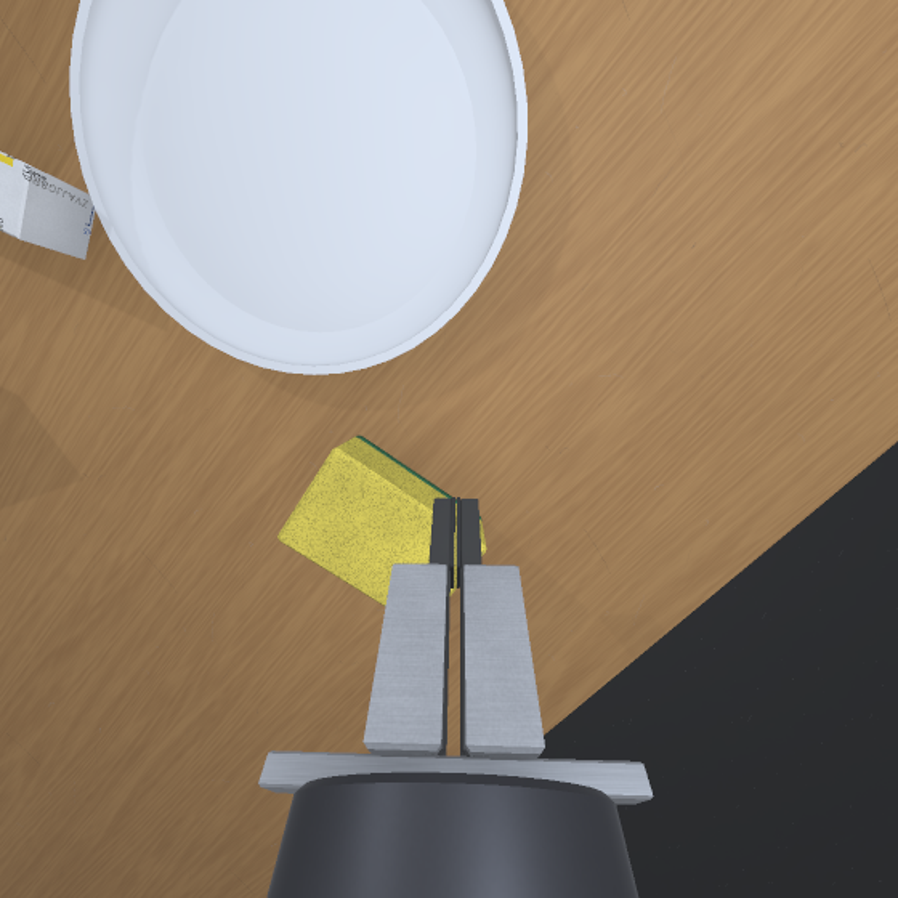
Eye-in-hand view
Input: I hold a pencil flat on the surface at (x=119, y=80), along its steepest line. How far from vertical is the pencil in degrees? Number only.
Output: 67
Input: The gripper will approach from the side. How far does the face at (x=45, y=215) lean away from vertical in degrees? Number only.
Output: 0
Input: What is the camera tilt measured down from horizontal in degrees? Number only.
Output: 78
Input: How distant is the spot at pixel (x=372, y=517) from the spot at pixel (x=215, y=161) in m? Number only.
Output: 0.188
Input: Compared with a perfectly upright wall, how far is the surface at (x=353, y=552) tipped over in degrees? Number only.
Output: 90
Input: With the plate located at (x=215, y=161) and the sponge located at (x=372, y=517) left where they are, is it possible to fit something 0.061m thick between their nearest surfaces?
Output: Nope.
